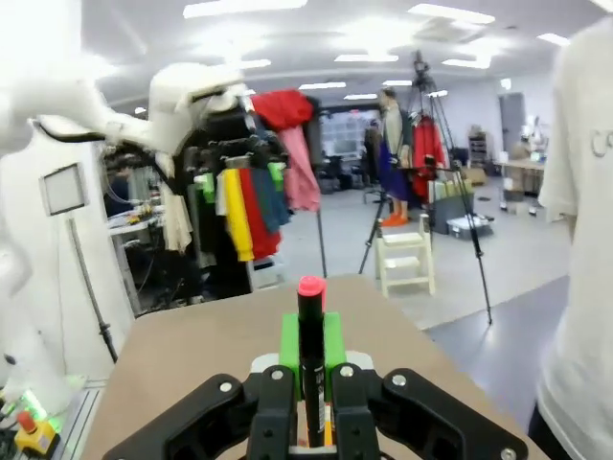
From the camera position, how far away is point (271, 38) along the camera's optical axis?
12.990 ft

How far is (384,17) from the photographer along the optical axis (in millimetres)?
3595

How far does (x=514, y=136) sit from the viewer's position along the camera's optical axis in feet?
18.583

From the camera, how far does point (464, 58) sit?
16.186ft

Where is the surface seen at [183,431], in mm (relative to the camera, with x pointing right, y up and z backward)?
(-35, -54, -83)

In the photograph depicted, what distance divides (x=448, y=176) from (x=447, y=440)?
4632 mm

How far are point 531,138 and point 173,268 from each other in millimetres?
5702

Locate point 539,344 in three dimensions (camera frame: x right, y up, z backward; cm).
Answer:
(145.1, -65.9, -176.7)

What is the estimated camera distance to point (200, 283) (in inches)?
121.58

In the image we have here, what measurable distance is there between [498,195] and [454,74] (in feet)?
7.755

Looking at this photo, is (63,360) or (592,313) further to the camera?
(63,360)

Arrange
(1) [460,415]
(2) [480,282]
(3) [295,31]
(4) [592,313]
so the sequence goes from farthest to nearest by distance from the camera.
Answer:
(3) [295,31]
(2) [480,282]
(4) [592,313]
(1) [460,415]

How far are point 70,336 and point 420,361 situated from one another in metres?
1.598

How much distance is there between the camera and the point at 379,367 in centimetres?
53.4

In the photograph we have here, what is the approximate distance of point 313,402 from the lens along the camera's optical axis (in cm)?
13.0

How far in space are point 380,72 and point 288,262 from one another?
3848 mm

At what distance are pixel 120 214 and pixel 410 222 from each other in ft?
11.774

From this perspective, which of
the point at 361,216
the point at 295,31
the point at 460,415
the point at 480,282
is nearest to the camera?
the point at 460,415

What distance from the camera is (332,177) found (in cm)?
580.0

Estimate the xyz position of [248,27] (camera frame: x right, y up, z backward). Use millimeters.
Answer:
(-704, 2514, -3562)

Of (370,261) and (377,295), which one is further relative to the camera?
(370,261)

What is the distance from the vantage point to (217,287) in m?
1.926
